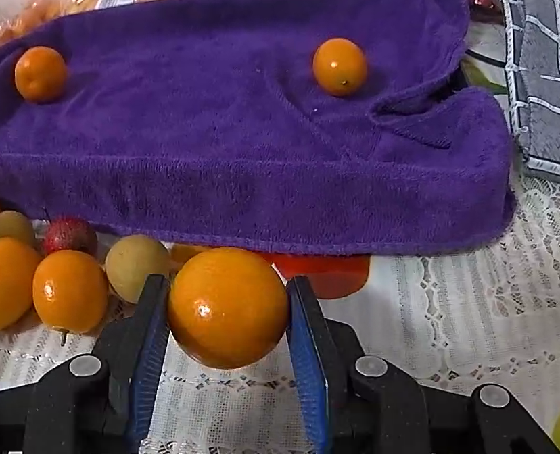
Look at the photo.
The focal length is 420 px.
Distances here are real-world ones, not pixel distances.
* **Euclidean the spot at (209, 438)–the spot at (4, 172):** 0.157 m
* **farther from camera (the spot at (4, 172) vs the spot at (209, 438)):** the spot at (4, 172)
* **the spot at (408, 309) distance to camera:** 0.149 m
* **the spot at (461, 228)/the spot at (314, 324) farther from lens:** the spot at (461, 228)
